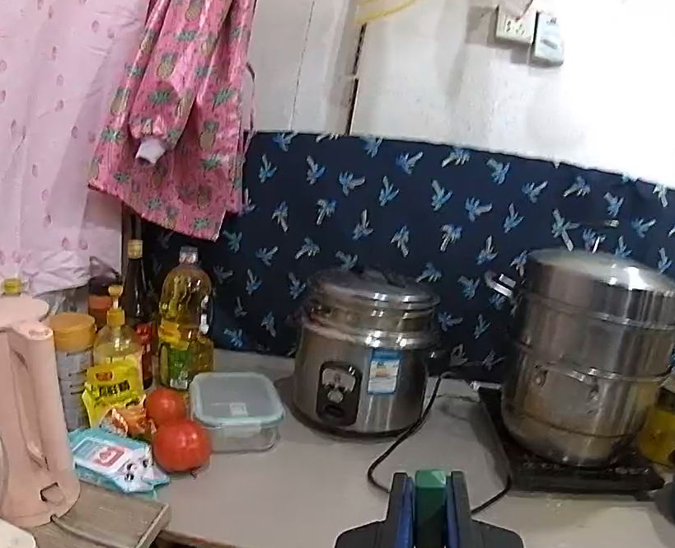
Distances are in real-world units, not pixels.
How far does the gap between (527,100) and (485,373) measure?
65.9 centimetres

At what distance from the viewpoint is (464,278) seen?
106.3cm

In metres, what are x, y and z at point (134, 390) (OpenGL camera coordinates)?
(-0.340, -0.177, -0.776)

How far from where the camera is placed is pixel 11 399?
0.455 meters

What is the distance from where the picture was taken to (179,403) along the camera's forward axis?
773mm

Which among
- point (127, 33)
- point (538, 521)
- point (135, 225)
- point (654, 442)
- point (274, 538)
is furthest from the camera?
point (135, 225)

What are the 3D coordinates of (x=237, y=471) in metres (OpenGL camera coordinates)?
(-0.158, -0.289, -0.712)

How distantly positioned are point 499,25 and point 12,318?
1.092 meters

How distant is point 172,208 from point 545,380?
807 millimetres

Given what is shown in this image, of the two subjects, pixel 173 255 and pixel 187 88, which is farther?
pixel 173 255

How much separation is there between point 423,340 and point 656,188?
2.098 ft

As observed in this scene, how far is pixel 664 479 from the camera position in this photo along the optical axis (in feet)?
2.413

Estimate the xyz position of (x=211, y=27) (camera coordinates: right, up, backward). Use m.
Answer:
(-0.263, 0.489, -0.900)

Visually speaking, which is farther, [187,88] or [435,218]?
[435,218]

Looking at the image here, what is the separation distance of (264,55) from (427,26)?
0.387m

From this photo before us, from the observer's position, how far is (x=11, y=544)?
41.0cm

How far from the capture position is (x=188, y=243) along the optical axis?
1137 millimetres

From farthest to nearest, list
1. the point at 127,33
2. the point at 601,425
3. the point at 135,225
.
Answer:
1. the point at 135,225
2. the point at 127,33
3. the point at 601,425

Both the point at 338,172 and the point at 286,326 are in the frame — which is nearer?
the point at 338,172

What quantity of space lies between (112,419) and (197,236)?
0.510 metres

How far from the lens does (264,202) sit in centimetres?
110.5

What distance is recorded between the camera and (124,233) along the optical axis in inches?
41.08

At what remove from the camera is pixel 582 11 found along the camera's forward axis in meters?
1.026
